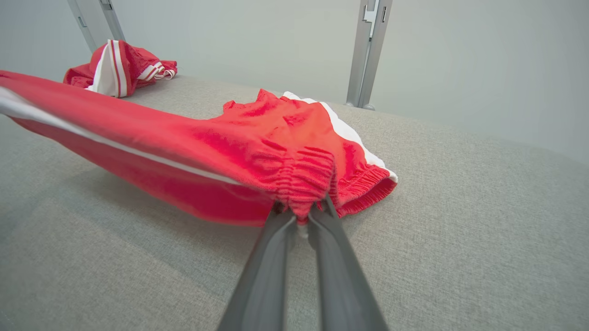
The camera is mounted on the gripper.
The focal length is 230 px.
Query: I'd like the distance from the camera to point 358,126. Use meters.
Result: 0.335 m
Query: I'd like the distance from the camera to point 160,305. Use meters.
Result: 0.162 m
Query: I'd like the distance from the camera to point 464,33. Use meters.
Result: 0.478 m
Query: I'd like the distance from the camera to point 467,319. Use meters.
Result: 0.152 m
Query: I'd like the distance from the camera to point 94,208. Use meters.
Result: 0.220 m
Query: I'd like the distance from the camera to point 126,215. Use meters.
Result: 0.213 m
